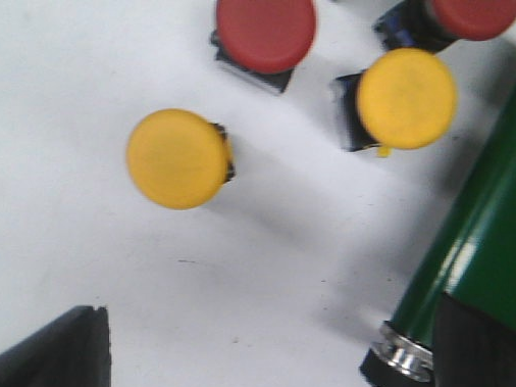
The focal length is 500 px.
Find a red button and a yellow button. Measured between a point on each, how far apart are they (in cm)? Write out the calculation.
Red button: pixel (266, 36), depth ~ 18.6 cm
Yellow button: pixel (177, 153), depth ~ 18.8 cm
Gap in the image plane ~ 5.4 cm
Depth gap = 18.8 - 18.6 = 0.2 cm
Straight-line distance = sqrt(gap in the image plane**2 + depth gap**2) = sqrt(5.4**2 + 0.2**2) = 5.4 cm
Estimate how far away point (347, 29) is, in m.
0.259
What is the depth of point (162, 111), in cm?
18.9
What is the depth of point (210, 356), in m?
0.277
